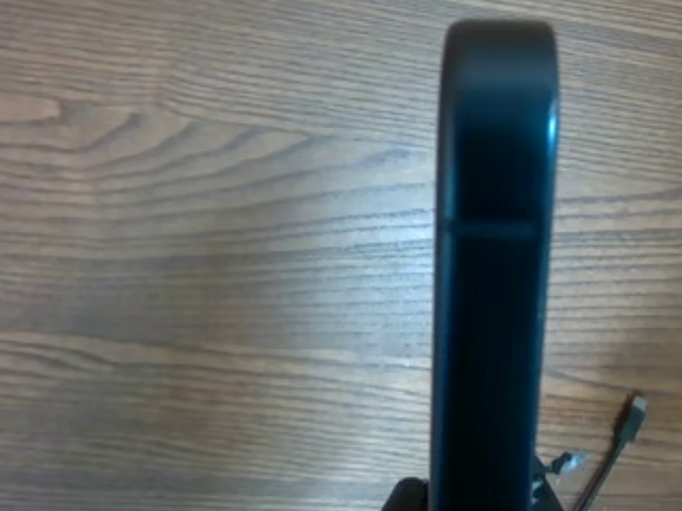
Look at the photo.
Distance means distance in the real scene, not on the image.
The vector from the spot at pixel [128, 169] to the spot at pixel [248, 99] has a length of 0.074 metres.
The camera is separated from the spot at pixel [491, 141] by 0.058 metres.
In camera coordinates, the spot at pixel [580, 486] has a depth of 0.399 metres.
